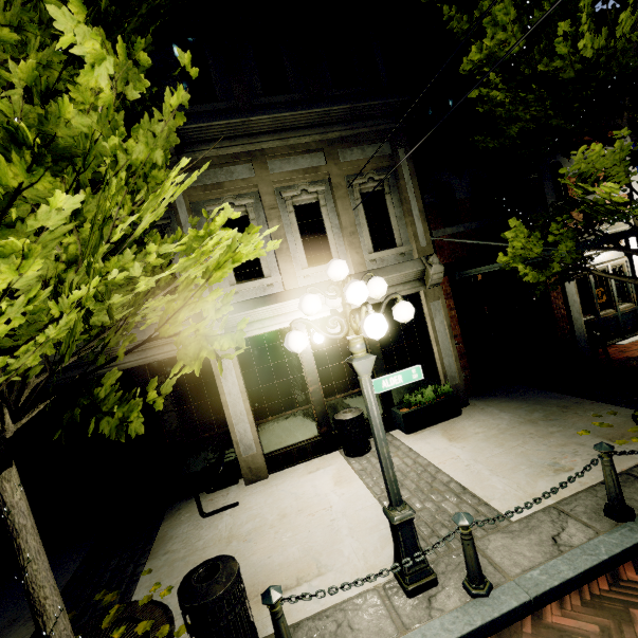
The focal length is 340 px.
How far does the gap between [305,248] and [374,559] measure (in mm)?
5769

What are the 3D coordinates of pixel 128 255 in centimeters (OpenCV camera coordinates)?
(-153, -51, 271)

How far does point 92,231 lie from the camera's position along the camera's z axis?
2579mm

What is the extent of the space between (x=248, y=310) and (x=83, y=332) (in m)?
3.64

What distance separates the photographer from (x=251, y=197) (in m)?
7.15

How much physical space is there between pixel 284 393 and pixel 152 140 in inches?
217

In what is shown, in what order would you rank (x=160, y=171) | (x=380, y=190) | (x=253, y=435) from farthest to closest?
(x=380, y=190)
(x=253, y=435)
(x=160, y=171)

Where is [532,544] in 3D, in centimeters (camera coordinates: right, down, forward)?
(245, 259, 387)

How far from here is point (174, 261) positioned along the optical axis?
282 inches

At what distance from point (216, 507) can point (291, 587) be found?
2872 mm

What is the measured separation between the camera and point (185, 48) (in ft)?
23.2

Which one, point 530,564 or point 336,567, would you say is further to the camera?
point 336,567

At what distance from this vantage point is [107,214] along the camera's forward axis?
7.12 feet

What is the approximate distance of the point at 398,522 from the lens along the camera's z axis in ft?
11.8

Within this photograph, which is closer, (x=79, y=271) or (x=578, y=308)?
(x=79, y=271)

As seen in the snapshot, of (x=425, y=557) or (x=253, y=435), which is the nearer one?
(x=425, y=557)

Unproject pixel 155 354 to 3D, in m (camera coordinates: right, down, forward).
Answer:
(-3.34, 0.74, 6.85)

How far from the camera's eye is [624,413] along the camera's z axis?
242 inches

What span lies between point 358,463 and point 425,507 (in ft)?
6.42

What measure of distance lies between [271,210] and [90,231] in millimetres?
4864

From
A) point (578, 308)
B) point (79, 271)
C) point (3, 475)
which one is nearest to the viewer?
point (79, 271)

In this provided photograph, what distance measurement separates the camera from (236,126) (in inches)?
271

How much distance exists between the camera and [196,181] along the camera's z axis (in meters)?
6.93
